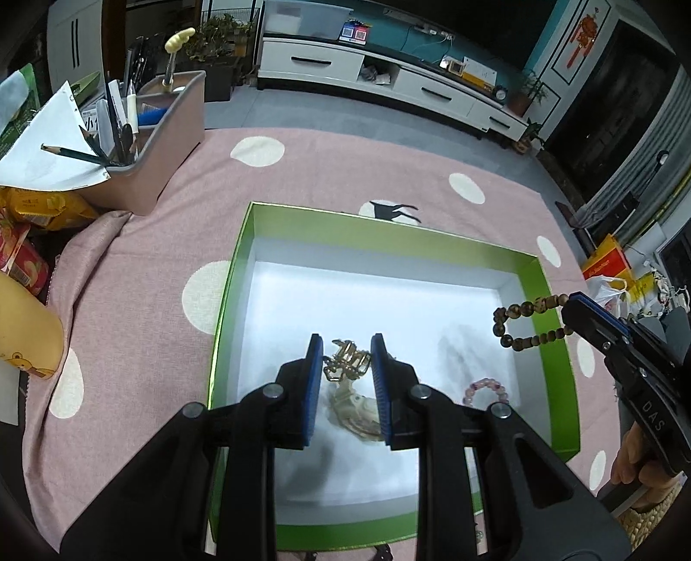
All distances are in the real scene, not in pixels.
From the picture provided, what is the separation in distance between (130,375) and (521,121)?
2.48 m

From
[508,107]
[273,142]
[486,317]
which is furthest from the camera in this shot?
[508,107]

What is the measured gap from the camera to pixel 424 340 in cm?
22.5

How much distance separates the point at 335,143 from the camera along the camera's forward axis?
0.35 m

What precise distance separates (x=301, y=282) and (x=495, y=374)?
0.692 feet

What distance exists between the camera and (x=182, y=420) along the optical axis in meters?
0.06

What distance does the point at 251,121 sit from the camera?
109.8 cm

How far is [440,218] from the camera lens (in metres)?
0.32

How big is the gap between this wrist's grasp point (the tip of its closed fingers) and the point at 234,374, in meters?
0.08

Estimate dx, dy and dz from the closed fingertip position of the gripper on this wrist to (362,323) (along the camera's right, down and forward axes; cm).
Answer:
(1.5, 0.6, 8.9)

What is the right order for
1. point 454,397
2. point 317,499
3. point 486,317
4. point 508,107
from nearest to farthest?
point 317,499, point 454,397, point 486,317, point 508,107

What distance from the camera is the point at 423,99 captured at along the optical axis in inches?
56.43

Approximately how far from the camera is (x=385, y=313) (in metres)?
0.23

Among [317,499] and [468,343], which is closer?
[317,499]

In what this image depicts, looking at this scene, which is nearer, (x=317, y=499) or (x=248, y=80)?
(x=317, y=499)

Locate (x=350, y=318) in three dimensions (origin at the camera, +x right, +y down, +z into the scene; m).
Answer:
(0.005, 0.037, 0.219)

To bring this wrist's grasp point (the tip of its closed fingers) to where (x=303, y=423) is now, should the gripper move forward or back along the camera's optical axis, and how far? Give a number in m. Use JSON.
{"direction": "back", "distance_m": 0.061}

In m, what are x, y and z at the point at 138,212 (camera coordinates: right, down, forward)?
(-0.218, -0.065, 0.212)

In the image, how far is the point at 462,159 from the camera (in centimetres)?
142.7

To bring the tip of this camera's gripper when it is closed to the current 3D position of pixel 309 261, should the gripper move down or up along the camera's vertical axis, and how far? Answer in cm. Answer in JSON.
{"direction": "up", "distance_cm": 4.5}

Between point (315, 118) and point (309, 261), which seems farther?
point (315, 118)

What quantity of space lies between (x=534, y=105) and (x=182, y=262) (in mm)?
2724

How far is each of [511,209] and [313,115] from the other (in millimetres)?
1216

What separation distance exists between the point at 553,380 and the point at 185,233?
14.94 inches

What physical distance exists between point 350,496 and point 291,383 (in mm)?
138

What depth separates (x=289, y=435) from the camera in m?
0.07

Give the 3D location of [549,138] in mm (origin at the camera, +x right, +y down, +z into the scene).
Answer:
(2121, -1406, 1863)
